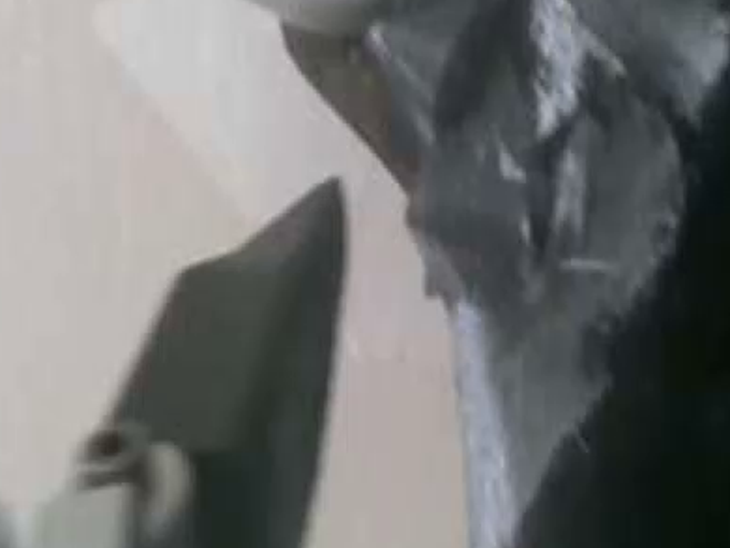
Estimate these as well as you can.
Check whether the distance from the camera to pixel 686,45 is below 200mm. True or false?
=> True
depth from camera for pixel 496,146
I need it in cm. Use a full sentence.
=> Relative to the camera, pixel 496,146 sits at a depth of 12.7cm.
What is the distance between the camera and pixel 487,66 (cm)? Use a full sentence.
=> Along the camera's viewing axis, pixel 487,66 is 12.7cm out.
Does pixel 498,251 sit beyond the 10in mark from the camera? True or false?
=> False
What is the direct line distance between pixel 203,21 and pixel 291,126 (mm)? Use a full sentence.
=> Going straight from pixel 203,21 to pixel 291,126 covers 26mm.
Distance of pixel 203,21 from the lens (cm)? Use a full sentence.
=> The z-distance from the camera to pixel 203,21 is 20.3cm.
